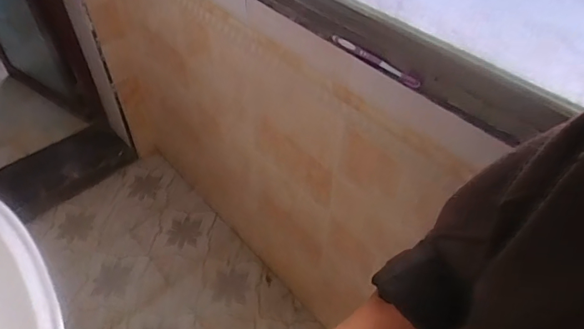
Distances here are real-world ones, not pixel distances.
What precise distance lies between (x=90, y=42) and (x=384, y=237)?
1.169m

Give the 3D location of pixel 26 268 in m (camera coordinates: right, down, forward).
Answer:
(-0.442, 0.173, 0.719)

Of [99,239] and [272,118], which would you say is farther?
[99,239]

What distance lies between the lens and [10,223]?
30.02 inches

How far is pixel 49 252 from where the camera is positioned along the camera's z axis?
150.9cm

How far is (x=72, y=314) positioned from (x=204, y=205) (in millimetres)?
550

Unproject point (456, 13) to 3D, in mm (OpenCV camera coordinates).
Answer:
(216, -199, 568)

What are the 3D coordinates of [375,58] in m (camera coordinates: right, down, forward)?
(0.131, -0.167, 0.680)

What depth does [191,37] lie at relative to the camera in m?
1.083

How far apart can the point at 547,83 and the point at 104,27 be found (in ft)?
4.154

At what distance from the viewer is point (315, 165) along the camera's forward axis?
946 millimetres

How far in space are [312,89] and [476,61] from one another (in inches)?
12.76

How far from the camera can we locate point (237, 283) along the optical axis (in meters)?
1.478

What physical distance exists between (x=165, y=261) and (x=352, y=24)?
1.129 metres

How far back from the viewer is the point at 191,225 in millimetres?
1595

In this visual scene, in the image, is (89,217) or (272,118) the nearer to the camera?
(272,118)

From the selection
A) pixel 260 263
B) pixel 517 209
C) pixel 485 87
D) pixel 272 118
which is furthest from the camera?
pixel 260 263

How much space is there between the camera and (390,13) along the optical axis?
0.654 meters

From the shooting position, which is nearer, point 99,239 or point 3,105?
point 99,239

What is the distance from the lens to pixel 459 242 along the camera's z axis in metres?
0.349

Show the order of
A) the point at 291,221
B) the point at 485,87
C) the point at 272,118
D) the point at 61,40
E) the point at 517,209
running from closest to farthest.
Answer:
the point at 517,209 < the point at 485,87 < the point at 272,118 < the point at 291,221 < the point at 61,40

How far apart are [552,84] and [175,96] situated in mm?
1088

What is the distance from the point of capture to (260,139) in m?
1.093
